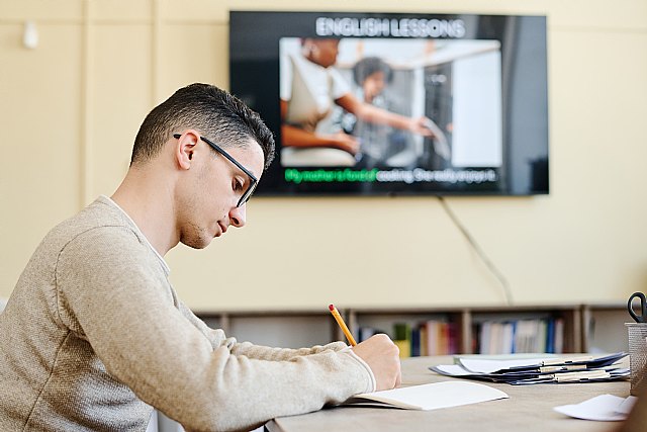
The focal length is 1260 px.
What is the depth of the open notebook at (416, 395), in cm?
148.6
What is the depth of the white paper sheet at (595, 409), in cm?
138.4
